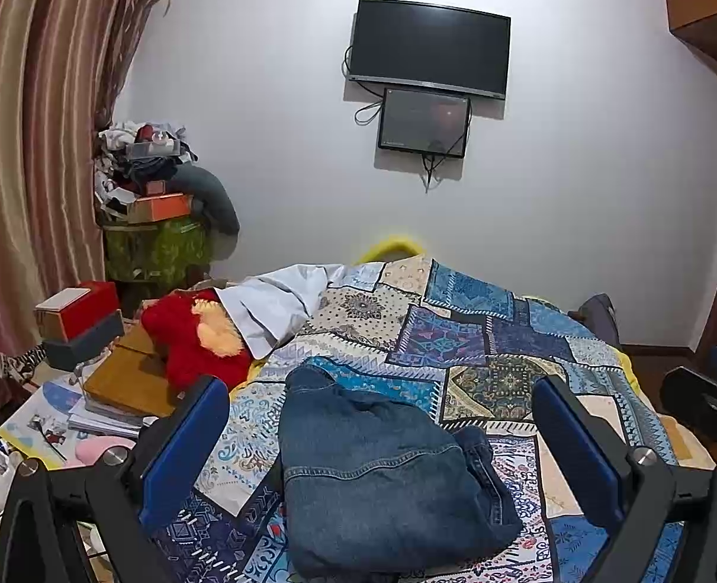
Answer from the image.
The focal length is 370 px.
[request] Is there a patchwork bedspread in this image? Write 1 for yes and 0 for no.
[reply] 1
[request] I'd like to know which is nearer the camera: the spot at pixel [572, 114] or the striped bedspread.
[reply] Not visible.
[request] Find a red plush toy. Give the pixel, then the depth in m.
[reply] [190, 338], 0.651 m
[request] what is distance of the blue denim garment @ [386, 480] to the camera
[reply] 0.378 m.
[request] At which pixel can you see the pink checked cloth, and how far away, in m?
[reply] Not in this picture.
